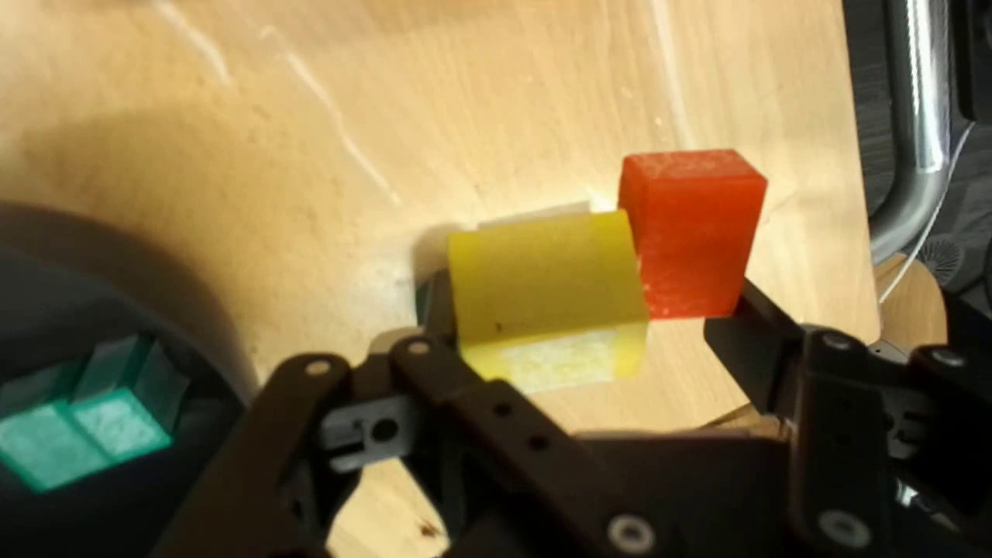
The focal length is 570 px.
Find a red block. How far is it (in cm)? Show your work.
Location: (694, 241)
Edges: (691, 151), (698, 318)
Size in the image = sqrt((698 - 691)^2 + (318 - 151)^2) = 167 px
Real size ≈ 4.3 cm
Distance = focal length * real size / size in the image = 570 * 4.3 / 167 = 14.7 cm
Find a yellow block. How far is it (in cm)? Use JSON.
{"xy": [543, 275], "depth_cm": 13.5}
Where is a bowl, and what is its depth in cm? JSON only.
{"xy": [77, 321], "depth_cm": 23.5}
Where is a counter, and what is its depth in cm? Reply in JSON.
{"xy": [504, 101], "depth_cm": 22.4}
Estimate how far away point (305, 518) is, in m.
0.090
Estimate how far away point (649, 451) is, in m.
0.092
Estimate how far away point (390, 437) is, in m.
0.117
